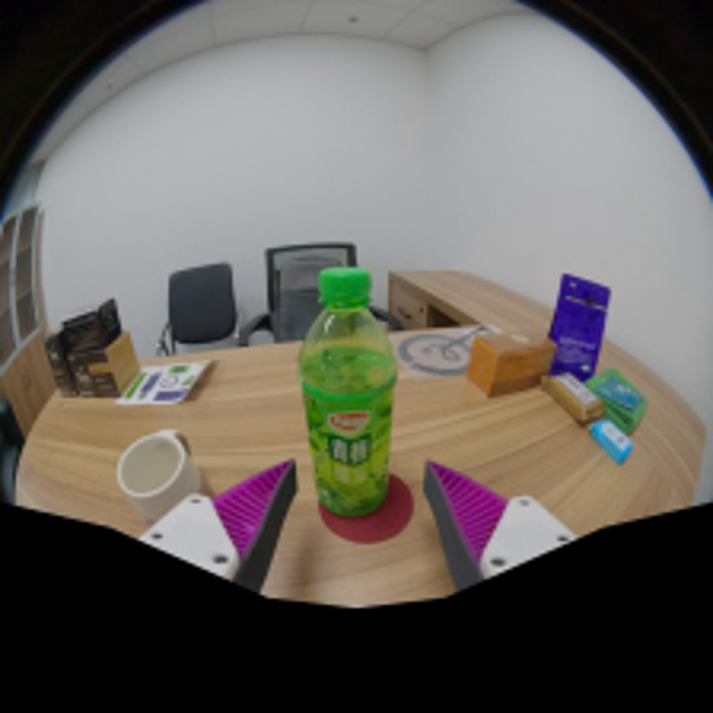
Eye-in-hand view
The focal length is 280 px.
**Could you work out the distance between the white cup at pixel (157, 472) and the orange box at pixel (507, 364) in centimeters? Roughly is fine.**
45 centimeters.

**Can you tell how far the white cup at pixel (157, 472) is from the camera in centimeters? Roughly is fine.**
19 centimeters.

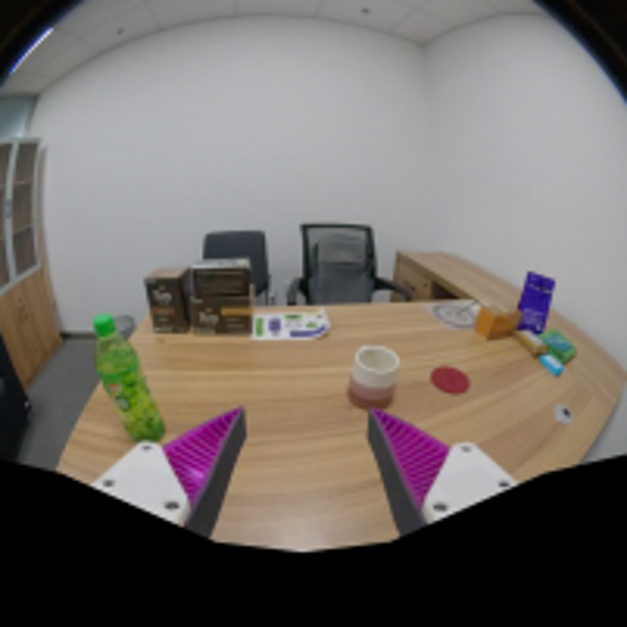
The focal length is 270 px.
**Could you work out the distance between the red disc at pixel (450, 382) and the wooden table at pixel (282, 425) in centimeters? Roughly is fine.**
34 centimeters.

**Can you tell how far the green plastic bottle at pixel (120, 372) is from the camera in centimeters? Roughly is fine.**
27 centimeters.

